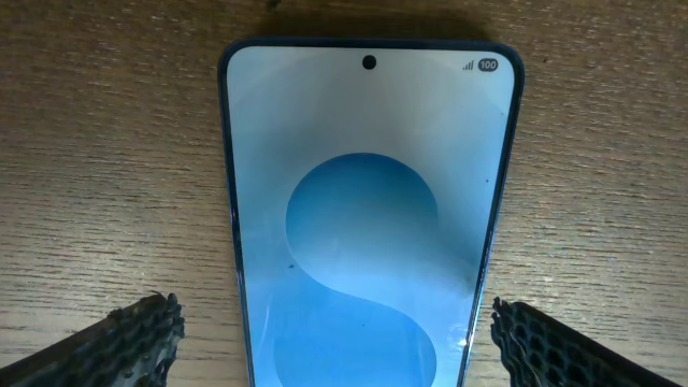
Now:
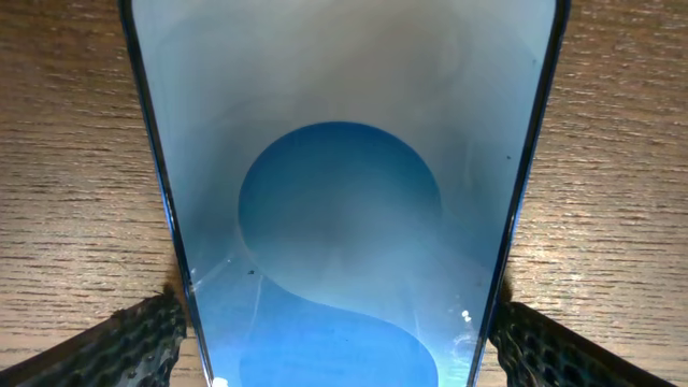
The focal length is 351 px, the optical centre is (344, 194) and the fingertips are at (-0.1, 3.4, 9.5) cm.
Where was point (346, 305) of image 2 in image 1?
[364, 296]
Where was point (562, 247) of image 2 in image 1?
[535, 253]
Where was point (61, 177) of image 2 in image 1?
[150, 190]
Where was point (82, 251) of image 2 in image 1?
[157, 248]
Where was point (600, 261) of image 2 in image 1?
[565, 266]
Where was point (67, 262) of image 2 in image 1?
[144, 257]
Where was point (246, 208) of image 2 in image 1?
[292, 215]
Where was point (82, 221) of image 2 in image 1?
[160, 224]
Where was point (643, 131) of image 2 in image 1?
[589, 164]
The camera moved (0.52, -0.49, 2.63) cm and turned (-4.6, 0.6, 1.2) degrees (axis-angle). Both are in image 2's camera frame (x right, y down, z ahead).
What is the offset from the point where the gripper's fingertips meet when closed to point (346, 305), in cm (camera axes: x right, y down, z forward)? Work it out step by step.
Match in image 1: (364, 296)
Lens distortion: small
With the camera's turn undone = (364, 296) rotated by (4.6, -0.6, -1.2) degrees = (362, 266)
Parallax in y = 266 - 305 = -39 px
Pixels from centre = 266 - 194 = 72 px
Depth = (focal length × move down - pixels from centre × move ahead) / parallax = (351 × (-0.49) - 72 × 2.63) / (-39) = (-171.99 - 189.36) / (-39) = -361.35 / (-39) = 9.3 cm
Right of the camera = (x - centre x) × depth / focal length = (346 - 344) × 9.3 / 351 = 0.1 cm
Down from the camera = (y - centre y) × depth / focal length = (305 - 194) × 9.3 / 351 = 2.9 cm
From the fingertips = (right, down, depth) - fingertips = (0.1, 2.9, 9.3) - (-0.1, 3.4, 9.5) = (0.2, -0.5, -0.2) cm
Between the fingers? yes
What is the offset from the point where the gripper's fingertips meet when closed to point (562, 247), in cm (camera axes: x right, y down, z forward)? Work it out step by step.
Match in image 1: (535, 253)
Lens distortion: small
With the camera's turn undone = (535, 253) rotated by (4.6, -0.6, -1.2) degrees = (529, 220)
Parallax in x = 529 - 562 = -33 px
Pixels from centre = 529 - 344 = 185 px
Depth = (focal length × move right - pixels from centre × move ahead) / parallax = (351 × 0.52 - 185 × 2.63) / (-33) = (182.52 - 486.55) / (-33) = -304.03 / (-33) = 9.2 cm
Right of the camera = (x - centre x) × depth / focal length = (562 - 344) × 9.2 / 351 = 5.7 cm
Down from the camera = (y - centre y) × depth / focal length = (247 - 194) × 9.2 / 351 = 1.4 cm
From the fingertips = (right, down, depth) - fingertips = (5.7, 1.4, 9.2) - (-0.1, 3.4, 9.5) = (5.8, -2.0, -0.3) cm
Between the fingers? no
